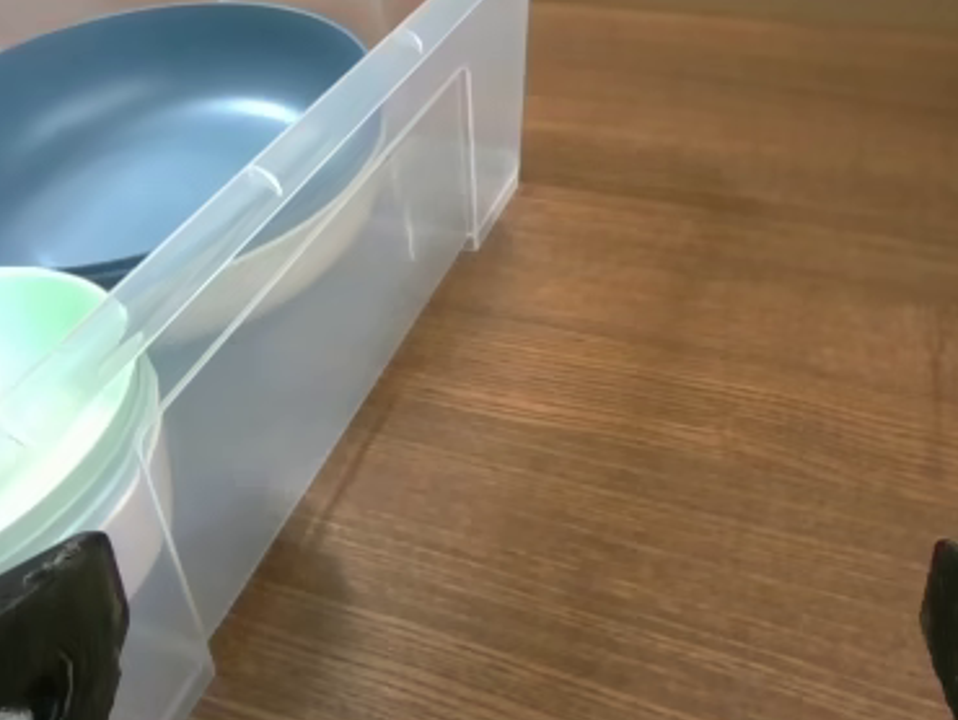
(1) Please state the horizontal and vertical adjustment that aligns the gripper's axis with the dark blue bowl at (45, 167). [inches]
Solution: 9.4 inches to the left, 1.9 inches down
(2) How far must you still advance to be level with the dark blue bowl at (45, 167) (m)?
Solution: Approximately 0.305 meters
